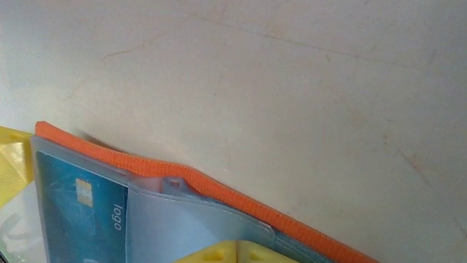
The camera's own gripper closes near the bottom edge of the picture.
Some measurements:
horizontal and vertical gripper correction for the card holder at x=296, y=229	right by 17 mm; up by 13 mm
